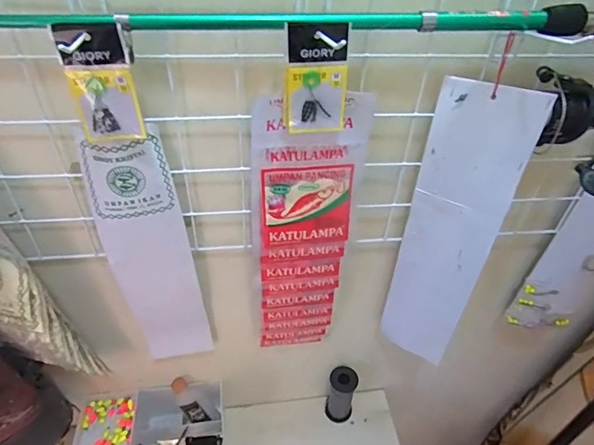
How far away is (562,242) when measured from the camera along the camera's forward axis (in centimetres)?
57.0

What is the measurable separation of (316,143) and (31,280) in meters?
0.34

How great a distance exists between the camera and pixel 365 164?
1.496 ft

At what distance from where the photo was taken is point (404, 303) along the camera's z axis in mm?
592

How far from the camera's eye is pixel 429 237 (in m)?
0.52

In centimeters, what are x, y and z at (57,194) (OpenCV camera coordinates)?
(-25.8, -3.0, 46.0)

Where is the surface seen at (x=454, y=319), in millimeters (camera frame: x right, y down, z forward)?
(206, 127, 561)

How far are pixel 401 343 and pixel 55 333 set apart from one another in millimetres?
466

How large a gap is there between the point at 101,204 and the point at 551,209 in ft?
1.83

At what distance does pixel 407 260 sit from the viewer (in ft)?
1.81

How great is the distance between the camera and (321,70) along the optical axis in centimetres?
36.3

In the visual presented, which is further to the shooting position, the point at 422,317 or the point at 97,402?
the point at 97,402

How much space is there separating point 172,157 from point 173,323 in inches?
10.51

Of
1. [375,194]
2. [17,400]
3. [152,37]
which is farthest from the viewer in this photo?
[17,400]

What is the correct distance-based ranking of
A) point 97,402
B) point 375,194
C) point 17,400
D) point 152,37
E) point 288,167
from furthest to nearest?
1. point 97,402
2. point 17,400
3. point 375,194
4. point 288,167
5. point 152,37

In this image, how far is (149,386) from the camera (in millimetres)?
718

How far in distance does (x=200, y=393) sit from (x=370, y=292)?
1.123 feet

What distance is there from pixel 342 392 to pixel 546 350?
418 mm

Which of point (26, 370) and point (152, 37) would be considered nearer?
point (152, 37)

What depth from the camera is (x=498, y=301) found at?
2.291 ft

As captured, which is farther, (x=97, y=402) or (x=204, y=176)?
(x=97, y=402)

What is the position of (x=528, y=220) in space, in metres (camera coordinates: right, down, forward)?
(0.321, -0.003, 0.595)

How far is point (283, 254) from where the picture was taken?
1.664 feet
